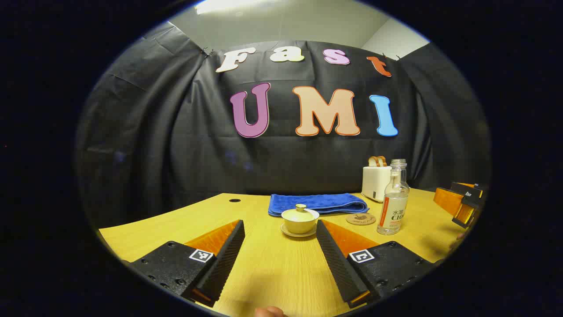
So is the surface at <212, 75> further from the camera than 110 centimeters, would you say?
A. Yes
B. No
B. No
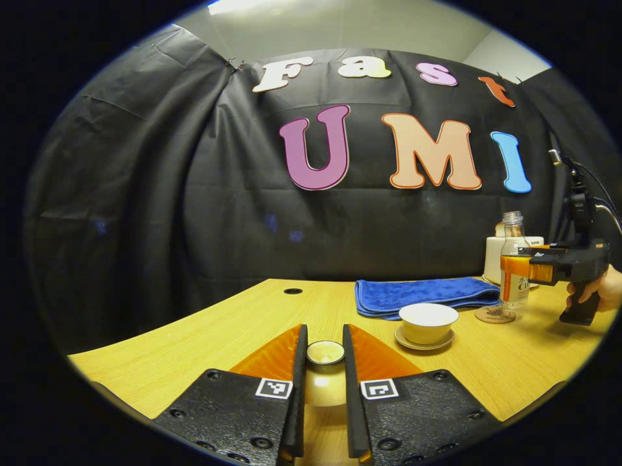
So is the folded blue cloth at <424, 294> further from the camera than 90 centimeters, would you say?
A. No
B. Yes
A. No
